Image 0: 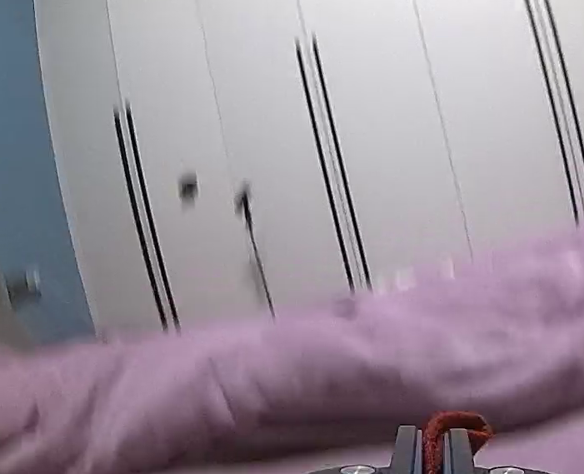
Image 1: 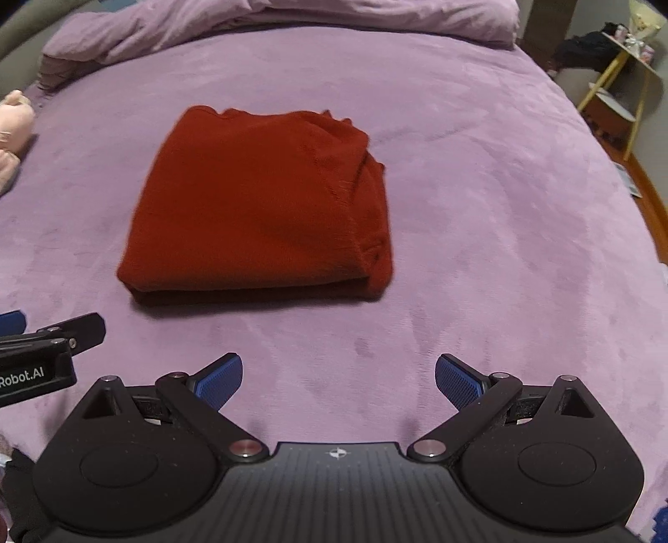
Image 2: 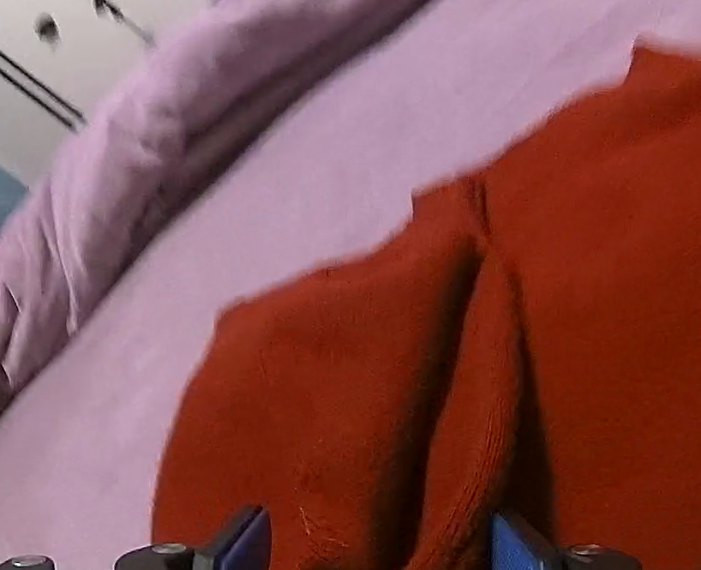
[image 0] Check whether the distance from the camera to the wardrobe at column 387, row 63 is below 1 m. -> nope
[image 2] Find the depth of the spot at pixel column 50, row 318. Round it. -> It's about 0.9 m away.
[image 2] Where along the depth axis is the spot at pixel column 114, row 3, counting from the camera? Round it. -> Somewhere near 1.9 m.
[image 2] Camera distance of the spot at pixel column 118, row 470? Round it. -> Estimated at 0.5 m.
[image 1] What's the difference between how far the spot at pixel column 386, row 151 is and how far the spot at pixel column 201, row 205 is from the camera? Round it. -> Depth difference is 0.1 m.
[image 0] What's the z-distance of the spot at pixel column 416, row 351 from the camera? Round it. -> Its depth is about 0.7 m.
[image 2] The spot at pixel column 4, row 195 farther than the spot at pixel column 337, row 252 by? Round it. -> 1.9 m behind.
